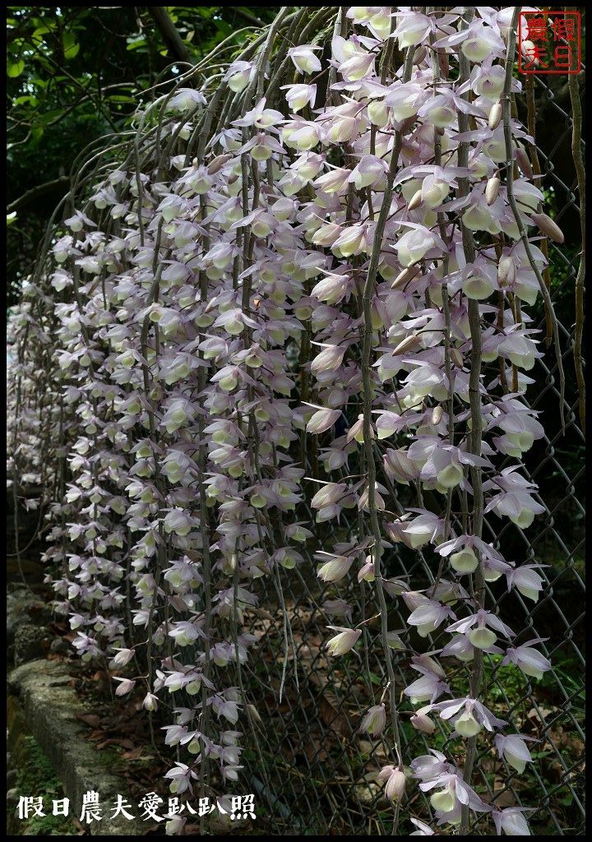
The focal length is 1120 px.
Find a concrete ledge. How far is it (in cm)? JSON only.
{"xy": [69, 742], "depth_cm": 138.2}
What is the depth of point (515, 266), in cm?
80.6
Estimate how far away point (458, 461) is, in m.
0.800
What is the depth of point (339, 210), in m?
0.899
